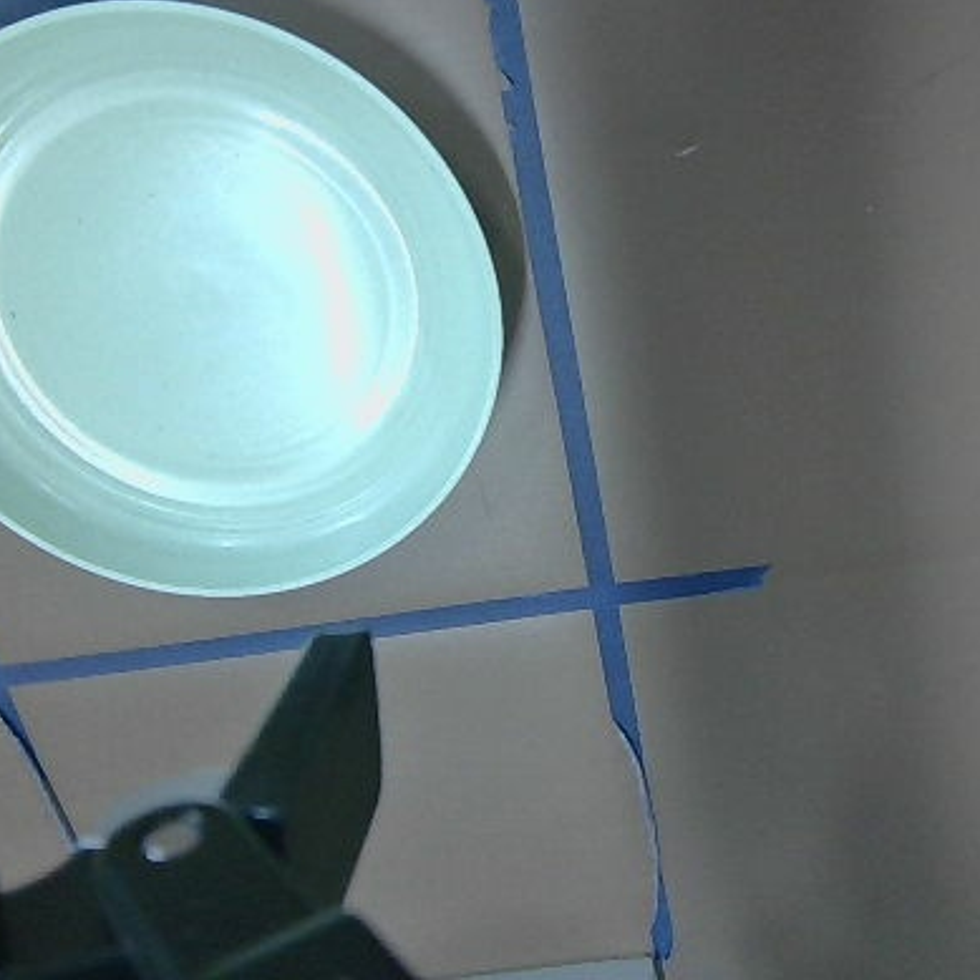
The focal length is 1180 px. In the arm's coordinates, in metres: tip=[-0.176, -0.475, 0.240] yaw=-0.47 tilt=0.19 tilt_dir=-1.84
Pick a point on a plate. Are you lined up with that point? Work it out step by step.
Plate: pixel (182, 293)
Going straight down, the gripper lands at: (663, 210)
Offset right in the picture ≈ -0.157 m
Offset up in the picture ≈ -0.022 m
Picture right, in the arm's axes = (cos(yaw), sin(yaw)) = (cos(-0.47), sin(-0.47)) = (0.892, -0.453)
Picture up, in the arm's axes = (-sin(yaw), cos(yaw)) = (0.453, 0.892)
Move = offset right * picture right + offset up * picture up = -0.157 * (0.892, -0.453) + (-0.022) * (0.453, 0.892) = (-0.150, 0.051) m
Goal = tip + move = (-0.176, -0.475) + (-0.150, 0.051) = (-0.326, -0.424) m
Length of the move = sqrt((-0.150)^2 + 0.051^2) = 0.158 m
Lined up (within 0.02 m)? 0.158 >= 0.02, so no
